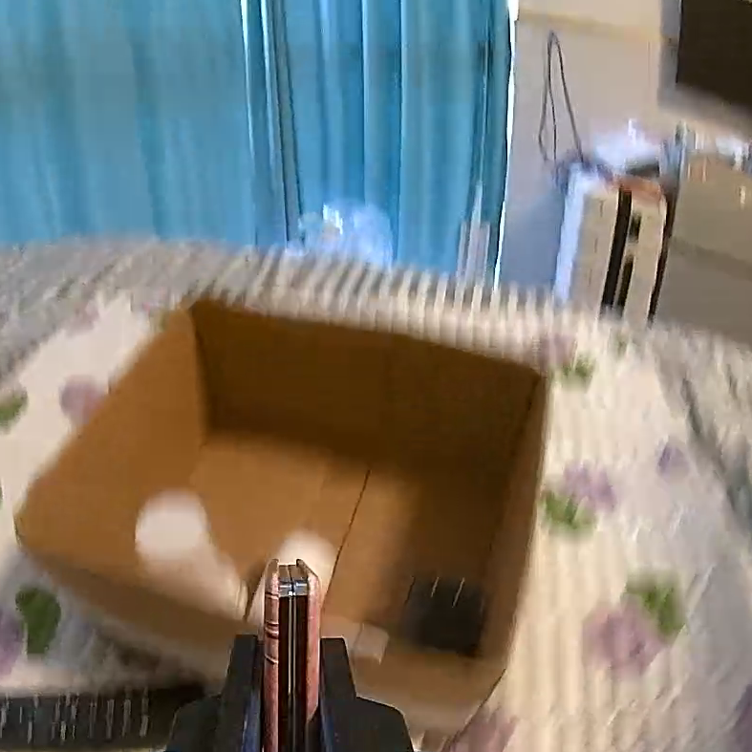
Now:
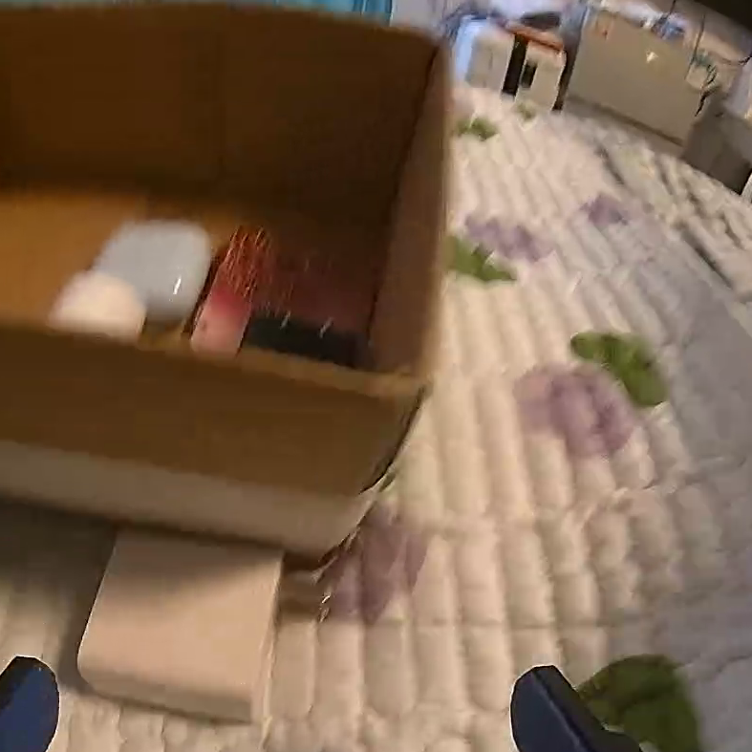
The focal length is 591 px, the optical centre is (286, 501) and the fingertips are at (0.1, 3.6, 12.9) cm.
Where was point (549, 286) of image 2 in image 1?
[619, 532]
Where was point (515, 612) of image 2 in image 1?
out of view
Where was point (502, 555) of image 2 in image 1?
[560, 736]
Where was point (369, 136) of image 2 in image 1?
[493, 424]
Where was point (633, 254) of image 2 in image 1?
[684, 506]
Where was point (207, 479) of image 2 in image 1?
[382, 697]
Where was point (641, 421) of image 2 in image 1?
[662, 649]
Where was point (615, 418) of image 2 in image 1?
[645, 647]
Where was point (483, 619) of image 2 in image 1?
out of view
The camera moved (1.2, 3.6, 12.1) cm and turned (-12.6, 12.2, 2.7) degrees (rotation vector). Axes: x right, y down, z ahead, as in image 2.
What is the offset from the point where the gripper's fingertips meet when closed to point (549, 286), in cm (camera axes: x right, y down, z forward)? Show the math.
Same point in image 1: (619, 532)
Lens distortion: too large to triangulate
Depth ≈ 23.8 cm
Right of the camera ≈ 12.1 cm
Down from the camera ≈ -9.8 cm
Offset = (right, down, depth) − fingertips = (12.1, -9.8, 23.8) − (0.1, 3.6, 12.9) = (12.0, -13.4, 10.9) cm
Between the fingers? no
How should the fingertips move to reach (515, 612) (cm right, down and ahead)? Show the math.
Same point in image 1: out of view, so can't triangulate
Depth ≈ 16.5 cm
Right of the camera ≈ 6.9 cm
Down from the camera ≈ 3.3 cm
Offset = (right, down, depth) − fingertips = (6.9, 3.3, 16.5) − (0.1, 3.6, 12.9) = (6.8, -0.3, 3.6) cm
Between the fingers? no
